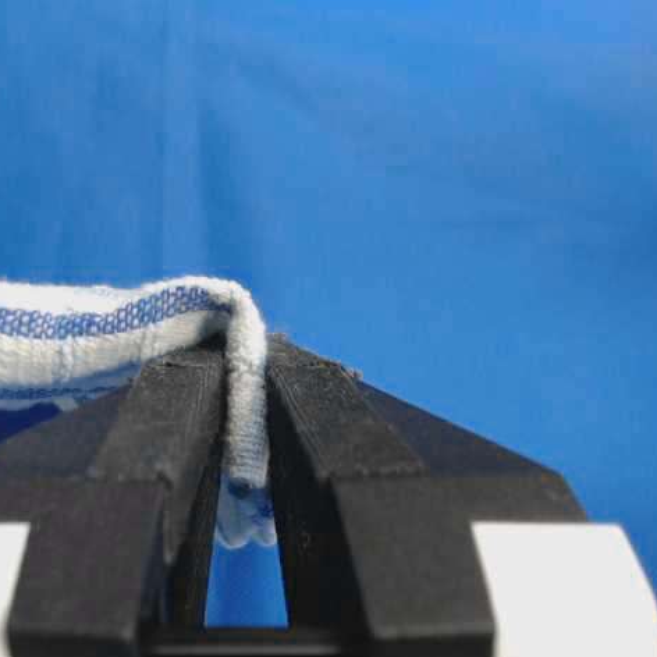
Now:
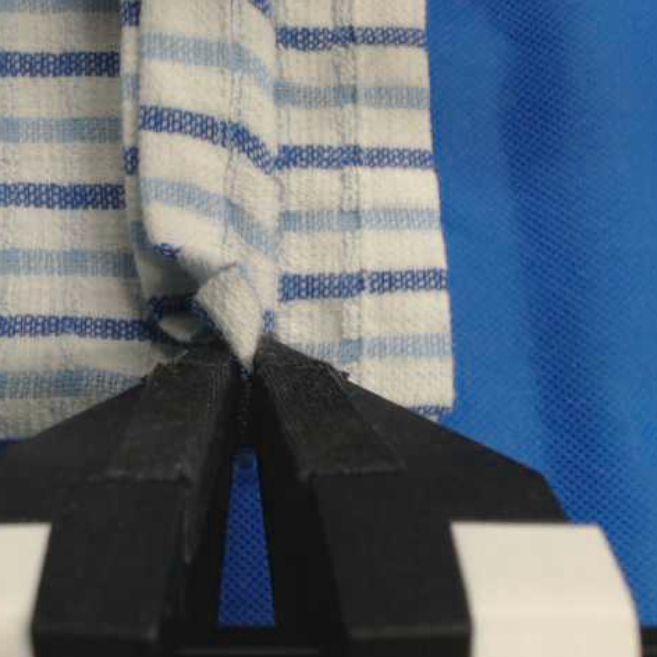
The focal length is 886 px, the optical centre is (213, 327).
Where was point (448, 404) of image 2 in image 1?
out of view
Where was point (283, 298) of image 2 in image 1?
out of view
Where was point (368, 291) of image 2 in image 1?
out of view
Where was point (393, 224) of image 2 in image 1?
out of view
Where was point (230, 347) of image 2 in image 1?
moved
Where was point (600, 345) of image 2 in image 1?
out of view
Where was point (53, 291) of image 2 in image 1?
out of view
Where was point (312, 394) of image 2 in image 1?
on the gripper
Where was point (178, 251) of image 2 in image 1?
out of view
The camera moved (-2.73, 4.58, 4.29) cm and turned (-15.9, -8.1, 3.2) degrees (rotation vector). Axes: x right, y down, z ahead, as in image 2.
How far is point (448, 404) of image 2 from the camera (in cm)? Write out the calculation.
Match in image 1: out of view, so can't triangulate
Depth ≈ 17.4 cm
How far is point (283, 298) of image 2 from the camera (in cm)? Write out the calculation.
Match in image 1: out of view, so can't triangulate
Depth ≈ 17.5 cm
